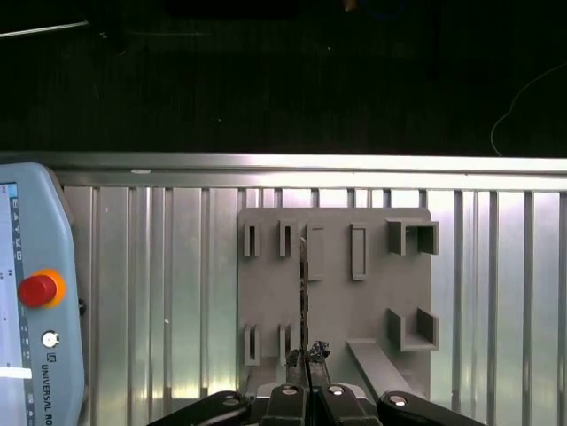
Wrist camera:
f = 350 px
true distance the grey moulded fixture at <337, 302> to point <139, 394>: 238 millimeters
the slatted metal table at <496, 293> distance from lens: 386 millimeters
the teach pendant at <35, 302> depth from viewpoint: 318 millimeters
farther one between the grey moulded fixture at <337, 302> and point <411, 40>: Point <411, 40>
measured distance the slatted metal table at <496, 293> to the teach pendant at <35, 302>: 469 millimeters
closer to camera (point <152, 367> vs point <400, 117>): Point <152, 367>
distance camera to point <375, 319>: 376 millimeters
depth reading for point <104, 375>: 380 millimeters
